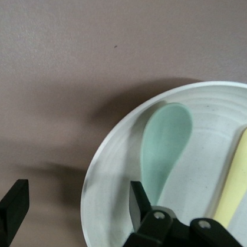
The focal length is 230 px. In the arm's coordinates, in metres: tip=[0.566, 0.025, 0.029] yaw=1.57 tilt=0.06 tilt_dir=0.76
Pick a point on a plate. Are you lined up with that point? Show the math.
Plate: at (106, 163)
Going straight down, the gripper lands at: (79, 179)
Error right in the picture ≈ 0.023 m
Error up in the picture ≈ 0.015 m
Picture right, in the arm's axes = (cos(yaw), sin(yaw)) = (cos(1.57), sin(1.57)) = (0.001, 1.000)
Picture up, in the arm's axes = (-sin(yaw), cos(yaw)) = (-1.000, 0.001)
Move = error right · picture right + error up · picture up = 0.023 · (0.001, 1.000) + 0.015 · (-1.000, 0.001) = (-0.015, 0.023) m
Target = tip + move = (0.566, 0.025) + (-0.015, 0.023) = (0.551, 0.048) m
Length of the move = √((-0.015)² + 0.023²) = 0.027 m
Lined up (within 0.02 m)? 0.027 ≥ 0.02, so no
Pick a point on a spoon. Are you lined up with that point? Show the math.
Spoon: at (165, 145)
Going straight down, the gripper lands at: (79, 179)
Error right in the picture ≈ 0.070 m
Error up in the picture ≈ 0.030 m
Picture right, in the arm's axes = (cos(yaw), sin(yaw)) = (cos(1.57), sin(1.57)) = (0.001, 1.000)
Picture up, in the arm's axes = (-sin(yaw), cos(yaw)) = (-1.000, 0.001)
Move = error right · picture right + error up · picture up = 0.070 · (0.001, 1.000) + 0.030 · (-1.000, 0.001) = (-0.030, 0.070) m
Target = tip + move = (0.566, 0.025) + (-0.030, 0.070) = (0.536, 0.095) m
Length of the move = √((-0.030)² + 0.070²) = 0.076 m
Lined up (within 0.02 m)? 0.076 ≥ 0.02, so no
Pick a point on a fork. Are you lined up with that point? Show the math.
Fork: at (245, 168)
Going straight down, the gripper lands at: (79, 179)
Error right in the picture ≈ 0.140 m
Error up in the picture ≈ 0.007 m
Picture right, in the arm's axes = (cos(yaw), sin(yaw)) = (cos(1.57), sin(1.57)) = (0.001, 1.000)
Picture up, in the arm's axes = (-sin(yaw), cos(yaw)) = (-1.000, 0.001)
Move = error right · picture right + error up · picture up = 0.140 · (0.001, 1.000) + 0.007 · (-1.000, 0.001) = (-0.007, 0.140) m
Target = tip + move = (0.566, 0.025) + (-0.007, 0.140) = (0.559, 0.165) m
Length of the move = √((-0.007)² + 0.140²) = 0.140 m
Lined up (within 0.02 m)? 0.140 ≥ 0.02, so no
